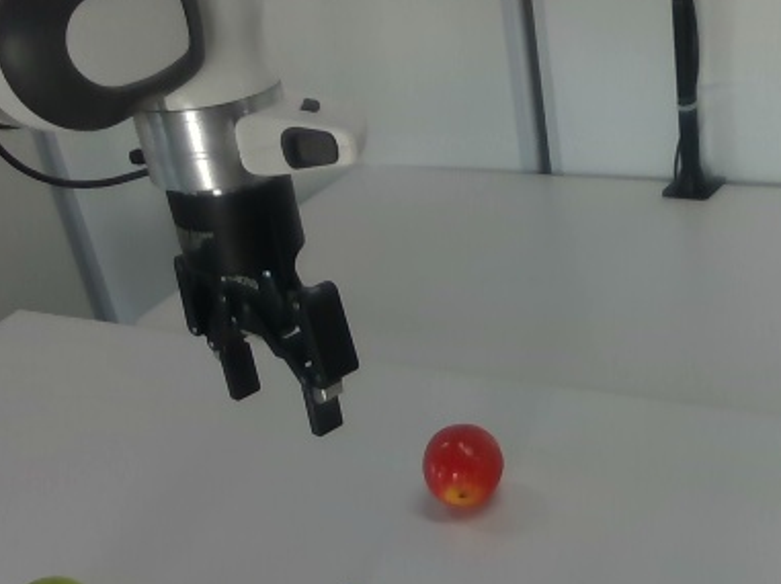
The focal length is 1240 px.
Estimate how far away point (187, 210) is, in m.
0.735
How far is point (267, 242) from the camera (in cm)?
74.8
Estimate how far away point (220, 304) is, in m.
0.795
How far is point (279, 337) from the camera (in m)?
0.775
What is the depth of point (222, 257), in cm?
74.4
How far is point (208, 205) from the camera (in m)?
0.731
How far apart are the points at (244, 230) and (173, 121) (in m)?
0.075
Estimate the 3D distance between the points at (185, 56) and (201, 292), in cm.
21.4
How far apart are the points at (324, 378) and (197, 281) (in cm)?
13.3
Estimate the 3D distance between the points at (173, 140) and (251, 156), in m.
0.044
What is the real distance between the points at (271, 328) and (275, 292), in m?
0.026
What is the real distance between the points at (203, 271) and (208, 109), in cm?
10.3
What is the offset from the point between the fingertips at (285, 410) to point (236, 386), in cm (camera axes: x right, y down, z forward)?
-3.7, -1.7, 1.9
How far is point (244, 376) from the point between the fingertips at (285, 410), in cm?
4.6
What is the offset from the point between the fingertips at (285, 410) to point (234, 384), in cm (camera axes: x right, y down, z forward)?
-3.8, -1.9, 1.7
